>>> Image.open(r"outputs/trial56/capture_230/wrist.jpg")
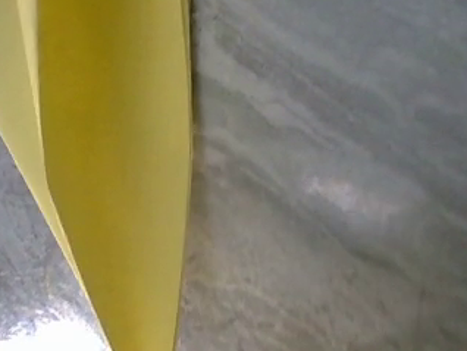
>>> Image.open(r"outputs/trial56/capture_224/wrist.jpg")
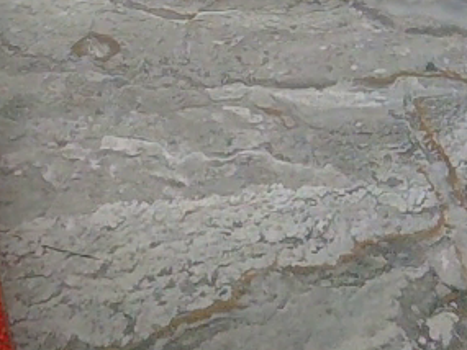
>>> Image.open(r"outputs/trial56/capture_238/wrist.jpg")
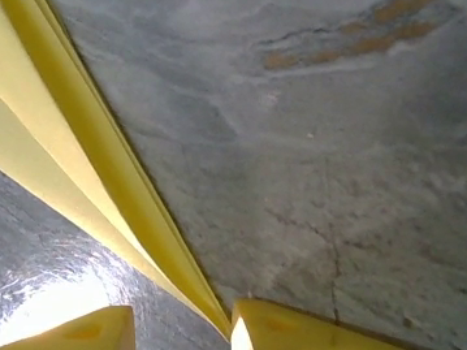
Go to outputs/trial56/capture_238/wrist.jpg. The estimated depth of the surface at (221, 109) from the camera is 3.0 inches.
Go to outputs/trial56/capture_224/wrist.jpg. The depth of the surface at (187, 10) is 8.0 inches.
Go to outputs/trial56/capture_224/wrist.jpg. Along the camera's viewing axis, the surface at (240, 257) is 6.4 inches out.
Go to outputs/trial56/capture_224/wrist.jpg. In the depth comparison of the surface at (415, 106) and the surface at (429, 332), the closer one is the surface at (429, 332).
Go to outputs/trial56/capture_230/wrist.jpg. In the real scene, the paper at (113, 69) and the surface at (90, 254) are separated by 1.3 inches, point to point.
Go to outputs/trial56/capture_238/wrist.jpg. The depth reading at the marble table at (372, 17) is 2.3 inches.
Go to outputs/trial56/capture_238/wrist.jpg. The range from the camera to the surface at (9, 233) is 5.8 inches.
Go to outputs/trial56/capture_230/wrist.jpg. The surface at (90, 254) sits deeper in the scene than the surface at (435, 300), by 1.1 inches.
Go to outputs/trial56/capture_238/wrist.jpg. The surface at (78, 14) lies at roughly 3.3 inches from the camera.
